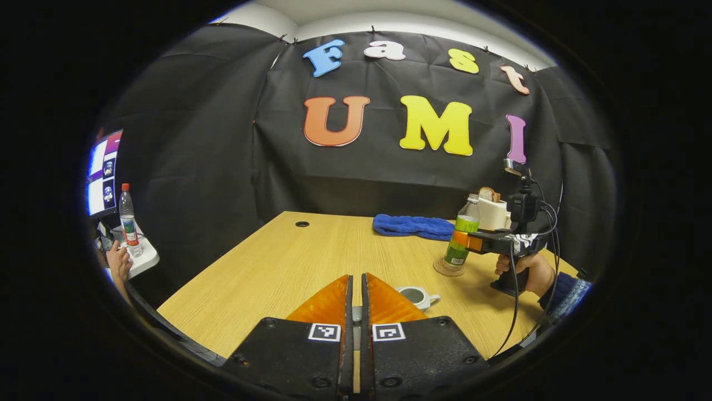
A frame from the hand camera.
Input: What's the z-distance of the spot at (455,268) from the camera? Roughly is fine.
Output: Approximately 14 in.
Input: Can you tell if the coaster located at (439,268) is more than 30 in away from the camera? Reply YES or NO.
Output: NO.
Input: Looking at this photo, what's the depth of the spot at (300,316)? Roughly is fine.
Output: Depth: 3 in.
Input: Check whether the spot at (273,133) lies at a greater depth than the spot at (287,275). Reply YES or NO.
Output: YES.
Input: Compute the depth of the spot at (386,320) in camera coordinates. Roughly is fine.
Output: 3 in from the camera.
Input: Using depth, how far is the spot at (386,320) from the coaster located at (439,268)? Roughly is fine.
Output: My estimate is 15 in.
